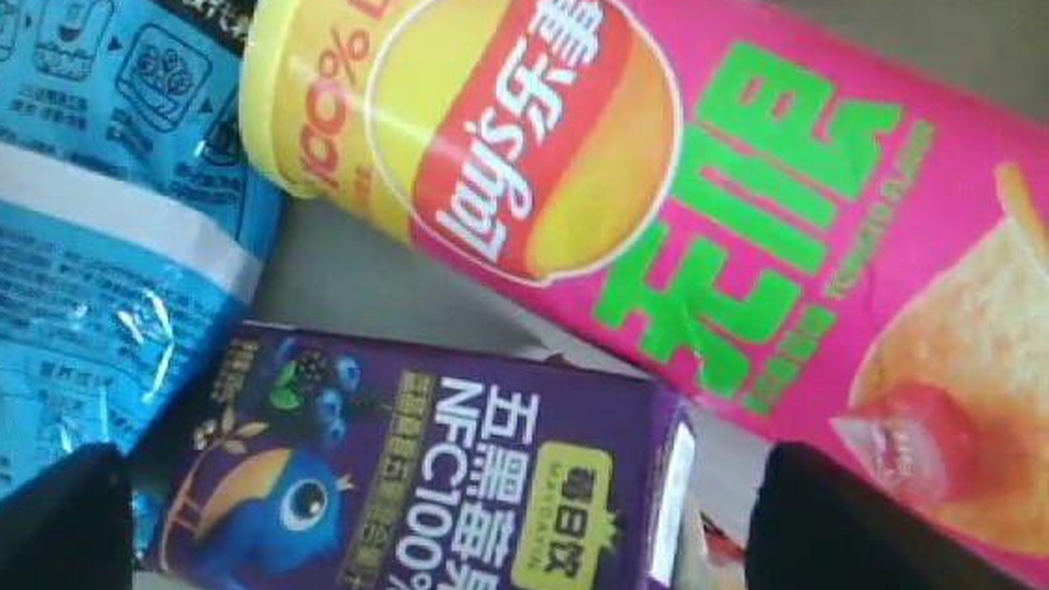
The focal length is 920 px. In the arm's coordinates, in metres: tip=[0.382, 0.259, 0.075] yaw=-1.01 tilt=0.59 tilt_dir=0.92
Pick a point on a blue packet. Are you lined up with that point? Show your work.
Blue packet: pixel (62, 210)
Where the gripper would land: (478, 494)
Offset right in the picture ≈ -0.079 m
Offset up in the picture ≈ 0.049 m
Picture right, in the arm's axes = (cos(yaw), sin(yaw)) = (cos(-1.01), sin(-1.01)) = (0.532, -0.847)
Picture up, in the arm's axes = (-sin(yaw), cos(yaw)) = (0.847, 0.532)
Move = offset right × picture right + offset up × picture up = -0.079 × (0.532, -0.847) + 0.049 × (0.847, 0.532) = (-0.001, 0.093) m
Target = tip + move = (0.382, 0.259) + (-0.001, 0.093) = (0.381, 0.352) m
Length of the move = √((-0.001)² + 0.093²) = 0.093 m
Lined up (within 0.02 m)? 0.093 ≥ 0.02, so no
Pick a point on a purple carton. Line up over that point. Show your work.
Purple carton: pixel (417, 534)
Where the gripper would land: (478, 494)
Offset right in the picture ≈ -0.010 m
Offset up in the picture ≈ -0.007 m
Picture right, in the arm's axes = (cos(yaw), sin(yaw)) = (cos(-1.01), sin(-1.01)) = (0.532, -0.847)
Picture up, in the arm's axes = (-sin(yaw), cos(yaw)) = (0.847, 0.532)
Move = offset right × picture right + offset up × picture up = -0.010 × (0.532, -0.847) + (-0.007) × (0.847, 0.532) = (-0.011, 0.005) m
Target = tip + move = (0.382, 0.259) + (-0.011, 0.005) = (0.371, 0.264) m
Length of the move = √((-0.011)² + 0.005²) = 0.012 m
Lined up already (within 0.02 m)? 0.012 < 0.02, so yes
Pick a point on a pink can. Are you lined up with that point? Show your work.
Pink can: pixel (695, 210)
Where the gripper would land: (478, 494)
Offset right in the picture ≈ 0.034 m
Offset up in the picture ≈ 0.041 m
Picture right, in the arm's axes = (cos(yaw), sin(yaw)) = (cos(-1.01), sin(-1.01)) = (0.532, -0.847)
Picture up, in the arm's axes = (-sin(yaw), cos(yaw)) = (0.847, 0.532)
Move = offset right × picture right + offset up × picture up = 0.034 × (0.532, -0.847) + 0.041 × (0.847, 0.532) = (0.053, -0.007) m
Target = tip + move = (0.382, 0.259) + (0.053, -0.007) = (0.435, 0.252) m
Length of the move = √(0.053² + (-0.007)²) = 0.053 m
Lined up (within 0.02 m)? 0.053 ≥ 0.02, so no
